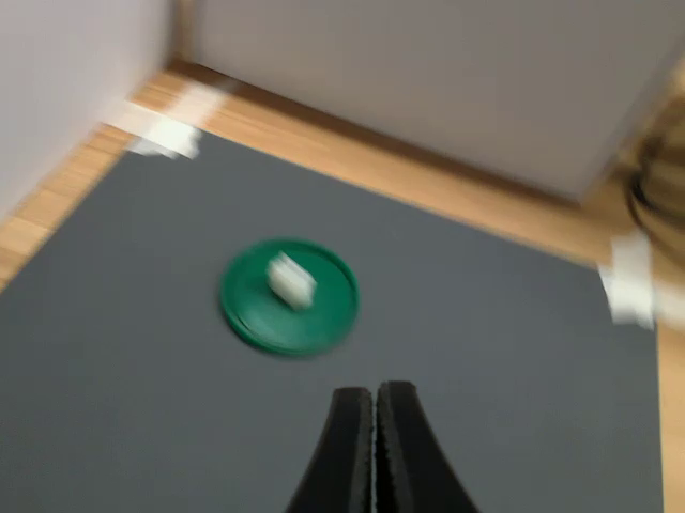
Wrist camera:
In terms of depth, which comes first from the camera: pixel (219, 31) or pixel (3, 171)? Answer in a sentence.
Pixel (3, 171) is closer to the camera.

Depth estimate for pixel (617, 78), please. Roughly is fine. Tell me briefly.
Looks like 0.54 m.

Which has more distance from the camera: pixel (434, 109) or pixel (397, 463)? Answer in a sentence.
That's pixel (434, 109).

